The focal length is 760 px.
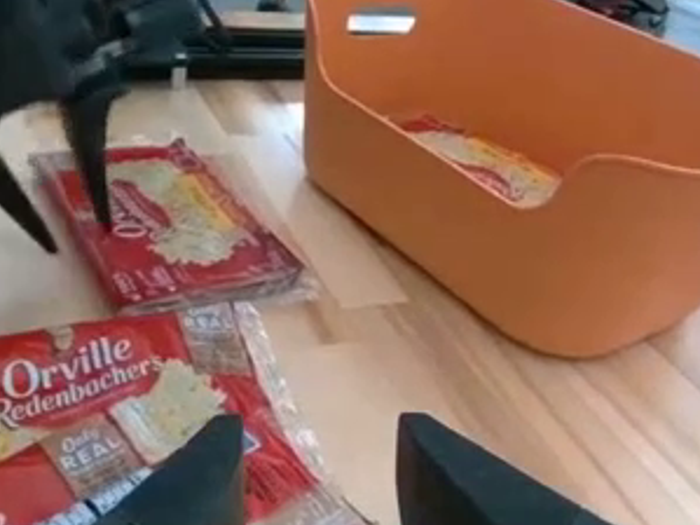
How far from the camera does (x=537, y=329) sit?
391 mm

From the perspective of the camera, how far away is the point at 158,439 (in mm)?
278

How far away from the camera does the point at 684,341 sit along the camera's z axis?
0.442m

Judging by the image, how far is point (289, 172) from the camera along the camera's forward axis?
0.515 m

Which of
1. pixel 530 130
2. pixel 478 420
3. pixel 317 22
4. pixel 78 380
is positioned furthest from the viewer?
pixel 530 130

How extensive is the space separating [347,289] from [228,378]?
0.384 feet

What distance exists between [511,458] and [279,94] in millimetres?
384

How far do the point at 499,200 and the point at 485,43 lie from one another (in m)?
0.213

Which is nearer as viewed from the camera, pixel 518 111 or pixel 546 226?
pixel 546 226

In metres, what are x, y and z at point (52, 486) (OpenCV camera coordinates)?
(-0.104, 0.078, 0.251)

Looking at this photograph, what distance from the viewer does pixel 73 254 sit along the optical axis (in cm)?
39.0

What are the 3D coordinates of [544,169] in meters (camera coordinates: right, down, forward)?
(0.124, -0.059, 0.520)

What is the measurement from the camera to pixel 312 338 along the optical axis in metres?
0.375

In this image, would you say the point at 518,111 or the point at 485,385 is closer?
the point at 485,385

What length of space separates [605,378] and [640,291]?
5.0cm

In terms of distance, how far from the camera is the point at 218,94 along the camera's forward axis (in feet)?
1.968

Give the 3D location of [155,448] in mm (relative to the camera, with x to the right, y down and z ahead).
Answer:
(-73, 69, 275)

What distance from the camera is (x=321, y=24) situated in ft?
1.593

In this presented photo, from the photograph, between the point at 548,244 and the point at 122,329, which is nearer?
the point at 122,329

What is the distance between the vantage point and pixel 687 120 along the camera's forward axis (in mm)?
461

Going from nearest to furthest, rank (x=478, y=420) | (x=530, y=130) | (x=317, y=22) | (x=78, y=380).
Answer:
(x=78, y=380) → (x=478, y=420) → (x=317, y=22) → (x=530, y=130)

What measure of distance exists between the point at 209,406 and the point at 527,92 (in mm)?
338

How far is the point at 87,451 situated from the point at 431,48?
15.26 inches
